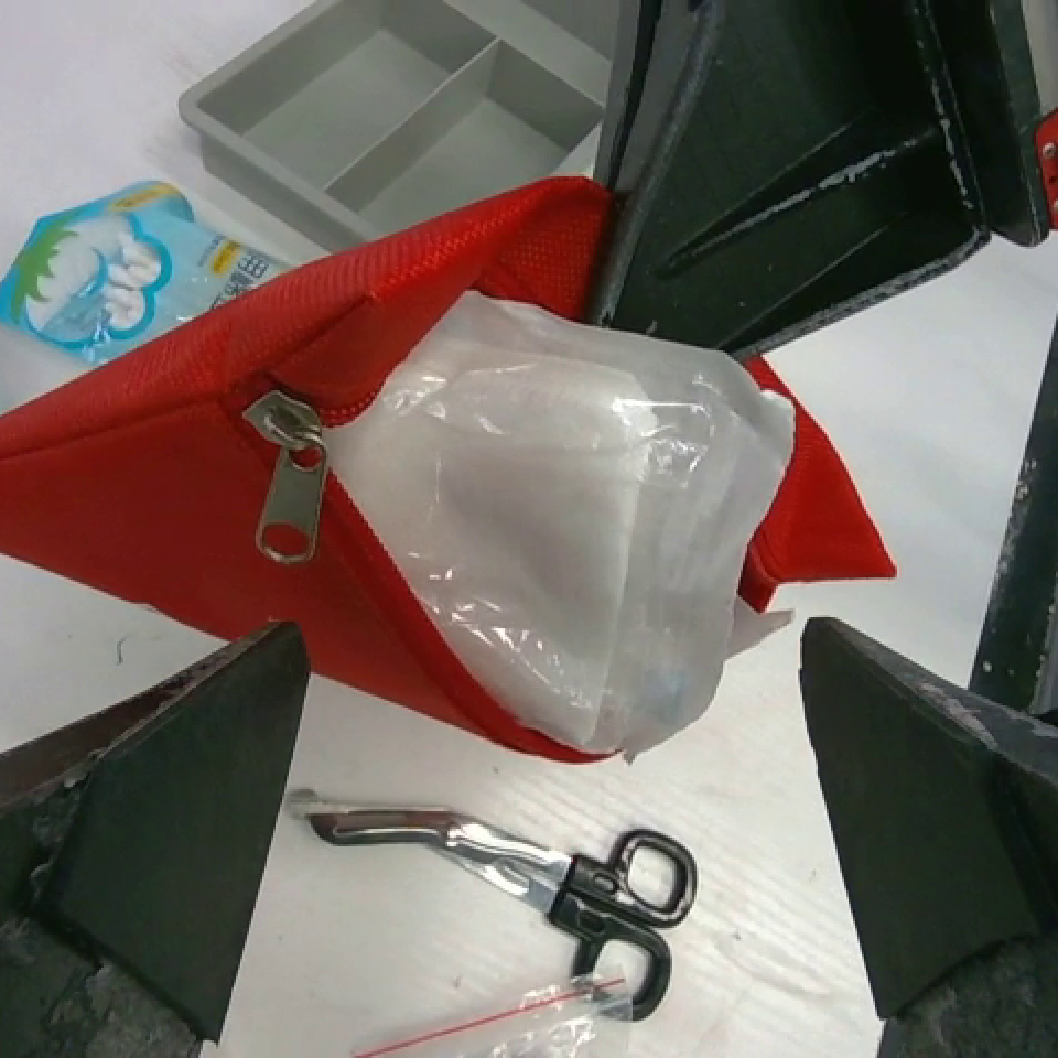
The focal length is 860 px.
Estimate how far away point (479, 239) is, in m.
0.126
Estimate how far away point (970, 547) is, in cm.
41.7
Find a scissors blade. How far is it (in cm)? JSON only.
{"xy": [521, 869], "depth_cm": 30.0}
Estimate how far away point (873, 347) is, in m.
0.453
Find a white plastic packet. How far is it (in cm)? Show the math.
Position in the image: (565, 483)
Edges: (484, 683), (597, 328)
Apparent size = sqrt((597 - 484)**2 + (683 - 328)**2) = 373 px
Physical size ~ 6.4 cm
Depth = focal length * physical size / apparent size = 860 * 6.4 / 373 = 14.8 cm
